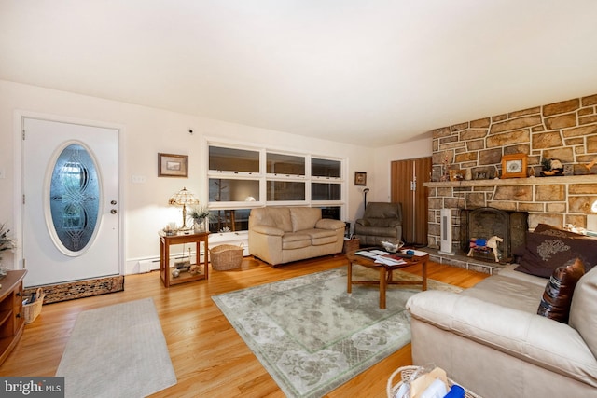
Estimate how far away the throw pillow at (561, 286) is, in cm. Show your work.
Endpoints: (575, 258), (553, 320)
Real span ≈ 32.1 cm
Span in pixels = √((575 - 553)² + (320 - 258)²) = 66 px
Focal length ≈ 240 px
Distance = focal length × real span / span in pixels = 240 × 32.1 / 66 = 116.7 cm
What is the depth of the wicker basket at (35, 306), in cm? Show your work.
Endpoints: (37, 288), (27, 324)
Real span ≈ 32.5 cm
Span in pixels = √((37 - 27)² + (324 - 288)²) = 37 px
Distance = focal length × real span / span in pixels = 240 × 32.5 / 37 = 210.8 cm
